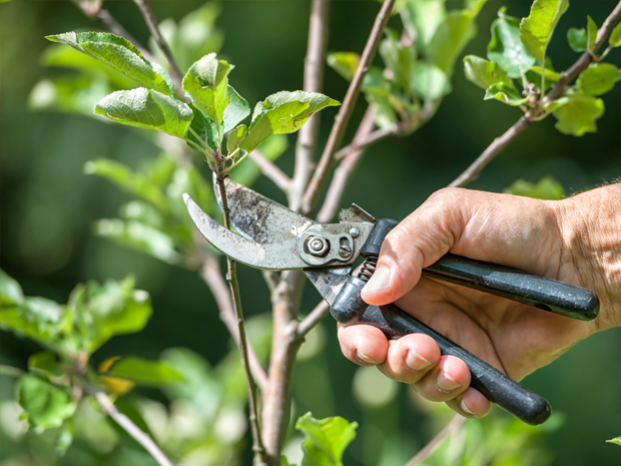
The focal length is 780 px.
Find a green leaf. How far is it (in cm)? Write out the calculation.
Location: (118, 57)
Opposite edges: (47, 36), (173, 88)
Apparent size = sqrt((173 - 47)**2 + (88 - 36)**2) = 136 px
Physical size ~ 5.8 cm
Depth = focal length * physical size / apparent size = 780 * 5.8 / 136 = 33.3 cm
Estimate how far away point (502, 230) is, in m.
0.425
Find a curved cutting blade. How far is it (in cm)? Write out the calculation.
Location: (245, 246)
Opposite edges: (187, 210), (302, 268)
Apparent size = sqrt((302 - 187)**2 + (268 - 210)**2) = 129 px
Physical size ~ 6.5 cm
Depth = focal length * physical size / apparent size = 780 * 6.5 / 129 = 39.3 cm
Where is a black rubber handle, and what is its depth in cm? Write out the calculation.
Location: (477, 367)
Opposite edges: (369, 307), (547, 417)
Apparent size = sqrt((547 - 369)**2 + (417 - 307)**2) = 209 px
Physical size ~ 10.3 cm
Depth = focal length * physical size / apparent size = 780 * 10.3 / 209 = 38.4 cm
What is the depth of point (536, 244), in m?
0.437
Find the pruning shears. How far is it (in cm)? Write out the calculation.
Location: (343, 289)
Opposite edges: (183, 195), (592, 319)
Apparent size = sqrt((592 - 183)**2 + (319 - 195)**2) = 427 px
Physical size ~ 22.5 cm
Depth = focal length * physical size / apparent size = 780 * 22.5 / 427 = 41.1 cm
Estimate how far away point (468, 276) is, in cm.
40.6
